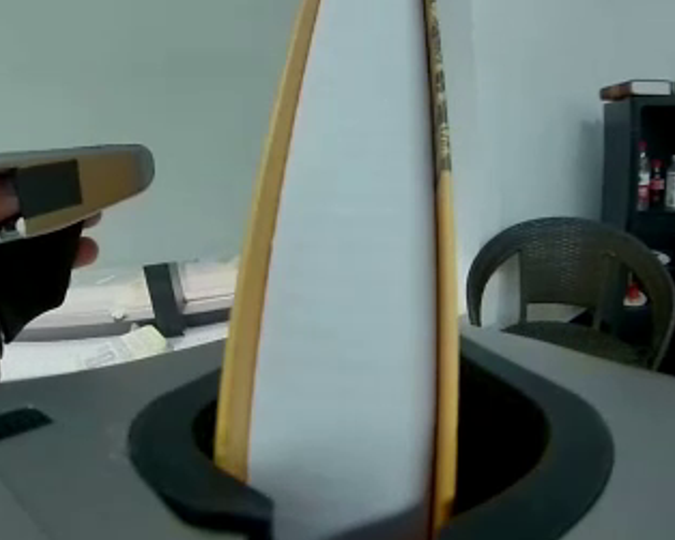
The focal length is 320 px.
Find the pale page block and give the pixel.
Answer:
(351, 265)

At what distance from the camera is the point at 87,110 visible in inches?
28.15

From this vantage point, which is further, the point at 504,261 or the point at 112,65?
the point at 504,261

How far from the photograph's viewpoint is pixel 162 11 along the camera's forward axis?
66.6 centimetres

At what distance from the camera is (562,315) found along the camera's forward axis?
1207mm

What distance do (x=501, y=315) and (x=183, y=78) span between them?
122.1 cm

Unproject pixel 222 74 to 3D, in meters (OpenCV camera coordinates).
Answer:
(-0.345, -0.531, 0.789)

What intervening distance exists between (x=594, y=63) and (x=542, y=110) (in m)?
0.50

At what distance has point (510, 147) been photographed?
91.1cm

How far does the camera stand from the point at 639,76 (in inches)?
39.33

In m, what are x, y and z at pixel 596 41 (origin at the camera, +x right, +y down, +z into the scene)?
(1.172, -0.936, 0.934)

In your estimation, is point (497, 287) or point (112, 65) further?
point (497, 287)

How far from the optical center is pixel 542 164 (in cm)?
100.0

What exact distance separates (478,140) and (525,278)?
0.47 m

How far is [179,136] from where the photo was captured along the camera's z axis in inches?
32.26

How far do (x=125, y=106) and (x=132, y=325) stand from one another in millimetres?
658

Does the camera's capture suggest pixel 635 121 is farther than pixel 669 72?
No

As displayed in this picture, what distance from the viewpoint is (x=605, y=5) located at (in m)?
0.89
